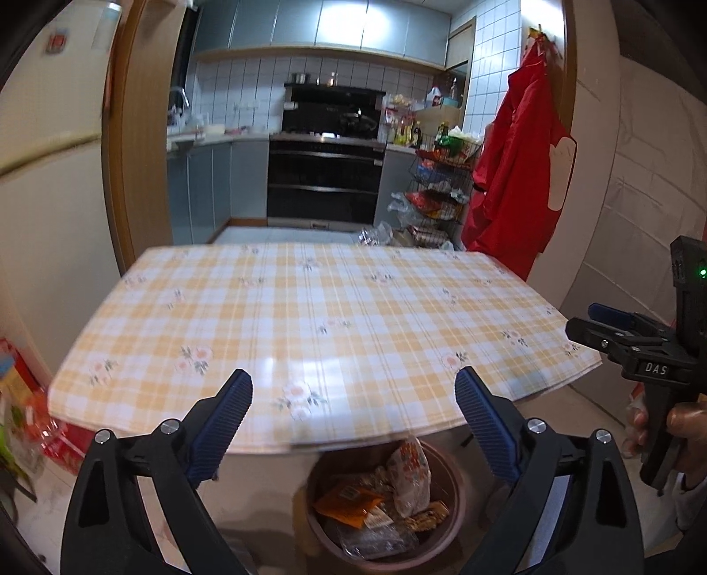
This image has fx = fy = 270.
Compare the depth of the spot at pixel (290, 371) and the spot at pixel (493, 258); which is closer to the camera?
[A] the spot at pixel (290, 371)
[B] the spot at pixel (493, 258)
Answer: [A]
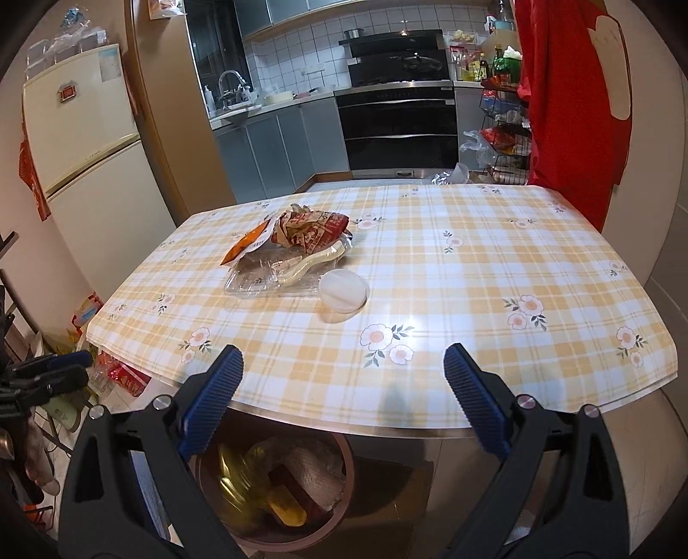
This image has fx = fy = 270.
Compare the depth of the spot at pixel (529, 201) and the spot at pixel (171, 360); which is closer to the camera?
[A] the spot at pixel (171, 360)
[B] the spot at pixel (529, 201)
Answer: [A]
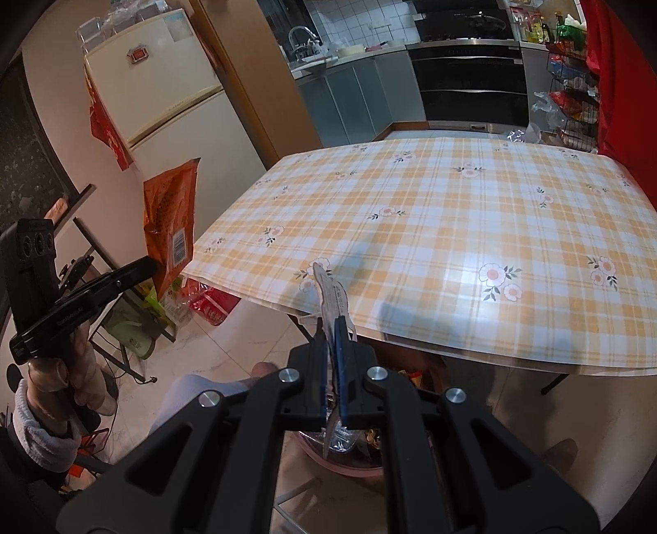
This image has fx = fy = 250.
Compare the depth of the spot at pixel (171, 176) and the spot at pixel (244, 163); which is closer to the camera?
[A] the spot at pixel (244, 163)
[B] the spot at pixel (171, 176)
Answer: [B]
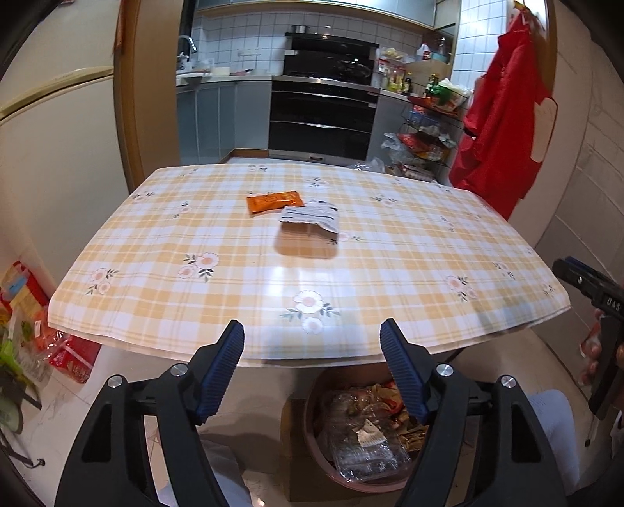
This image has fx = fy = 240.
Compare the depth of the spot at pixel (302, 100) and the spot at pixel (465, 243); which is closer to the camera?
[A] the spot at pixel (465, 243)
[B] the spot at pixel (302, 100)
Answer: [A]
